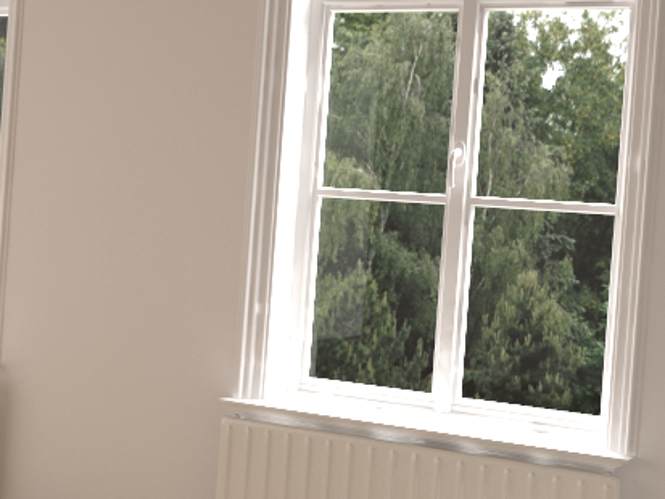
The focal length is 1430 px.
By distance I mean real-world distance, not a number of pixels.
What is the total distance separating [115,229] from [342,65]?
0.91 metres

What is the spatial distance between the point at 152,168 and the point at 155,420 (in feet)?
2.68

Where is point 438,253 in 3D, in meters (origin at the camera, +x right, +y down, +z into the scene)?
(0.32, 0.01, 4.39)

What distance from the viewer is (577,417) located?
4.19 metres

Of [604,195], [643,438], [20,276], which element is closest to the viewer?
[643,438]

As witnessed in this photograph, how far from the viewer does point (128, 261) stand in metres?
4.63

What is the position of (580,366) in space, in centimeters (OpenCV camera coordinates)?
(71, 34, 421)

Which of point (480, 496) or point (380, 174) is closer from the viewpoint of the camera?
point (480, 496)

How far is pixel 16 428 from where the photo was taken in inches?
190

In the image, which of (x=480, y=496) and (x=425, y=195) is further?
(x=425, y=195)

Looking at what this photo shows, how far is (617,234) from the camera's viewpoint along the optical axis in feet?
13.6

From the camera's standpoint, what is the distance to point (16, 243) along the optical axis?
4.83 metres

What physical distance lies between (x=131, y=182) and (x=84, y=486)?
1.02m

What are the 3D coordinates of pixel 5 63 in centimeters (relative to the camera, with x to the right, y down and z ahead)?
(-114, -65, 489)

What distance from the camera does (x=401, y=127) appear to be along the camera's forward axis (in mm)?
4448

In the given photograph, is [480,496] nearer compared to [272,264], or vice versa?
[480,496]

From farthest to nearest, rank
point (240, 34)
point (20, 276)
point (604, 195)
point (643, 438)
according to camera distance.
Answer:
point (20, 276) → point (240, 34) → point (604, 195) → point (643, 438)

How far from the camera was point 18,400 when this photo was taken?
4816 millimetres

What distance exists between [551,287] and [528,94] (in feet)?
1.88

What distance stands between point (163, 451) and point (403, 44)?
1.50 m

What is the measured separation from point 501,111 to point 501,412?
0.89m

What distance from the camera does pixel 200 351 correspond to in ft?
14.8

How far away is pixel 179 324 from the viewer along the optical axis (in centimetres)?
455
